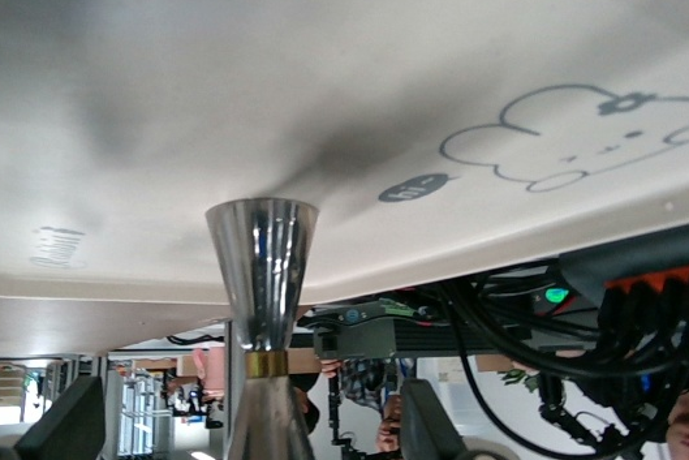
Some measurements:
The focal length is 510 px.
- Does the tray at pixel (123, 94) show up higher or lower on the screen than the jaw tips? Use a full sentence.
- The tray at pixel (123, 94) is higher in the photo.
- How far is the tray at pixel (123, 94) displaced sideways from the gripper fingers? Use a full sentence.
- In the left-right direction, the tray at pixel (123, 94) is displaced from the claw by 2.2 centimeters left.
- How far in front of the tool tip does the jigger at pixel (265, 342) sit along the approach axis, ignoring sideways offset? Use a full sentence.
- Ignoring sideways offset, the jigger at pixel (265, 342) is ahead of the fingertips along the tool axis by 0.6 centimeters.
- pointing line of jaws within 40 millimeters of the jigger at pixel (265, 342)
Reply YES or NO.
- YES
